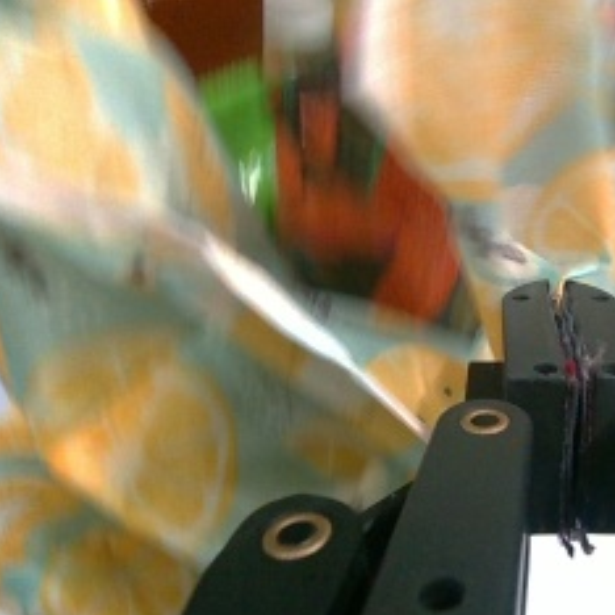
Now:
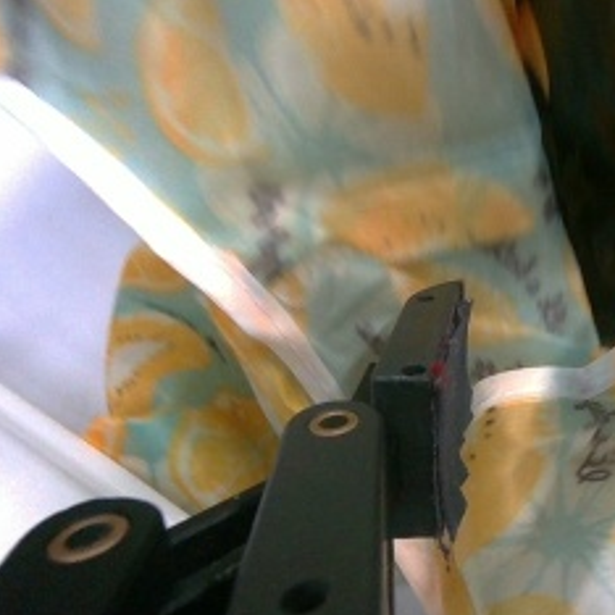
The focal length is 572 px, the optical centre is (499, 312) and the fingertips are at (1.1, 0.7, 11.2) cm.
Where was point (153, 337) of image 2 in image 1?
[24, 495]
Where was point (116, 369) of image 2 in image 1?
out of view
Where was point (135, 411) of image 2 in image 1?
[8, 558]
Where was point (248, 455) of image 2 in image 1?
[113, 580]
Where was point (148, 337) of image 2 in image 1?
[19, 495]
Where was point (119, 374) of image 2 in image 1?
out of view
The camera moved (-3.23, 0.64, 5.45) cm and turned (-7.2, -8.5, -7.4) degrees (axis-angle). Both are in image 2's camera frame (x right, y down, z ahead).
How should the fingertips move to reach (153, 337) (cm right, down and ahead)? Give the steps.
Same point in image 1: (24, 495)
Lens distortion: small, but the parallax is too slight for a reliable depth
Estimated depth ≈ 16.0 cm
Right of the camera = (x − centre x) × depth / focal length = (153 − 499) × 16.0 / 572 = -9.7 cm
Down from the camera = (y − centre y) × depth / focal length = (337 − 312) × 16.0 / 572 = 0.7 cm
Offset = (right, down, depth) − fingertips = (-9.7, 0.7, 16.0) − (1.1, 0.7, 11.2) = (-10.8, 0.0, 4.8) cm
Would the fingertips close on that exact spot? no
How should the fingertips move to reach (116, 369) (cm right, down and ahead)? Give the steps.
Same point in image 1: out of view, so can't triangulate
Estimated depth ≈ 15.2 cm
Right of the camera = (x − centre x) × depth / focal length = (116 − 499) × 15.2 / 572 = -10.2 cm
Down from the camera = (y − centre y) × depth / focal length = (369 − 312) × 15.2 / 572 = 1.5 cm
Offset = (right, down, depth) − fingertips = (-10.2, 1.5, 15.2) − (1.1, 0.7, 11.2) = (-11.3, 0.8, 4.0) cm
Would the fingertips close on that exact spot? no
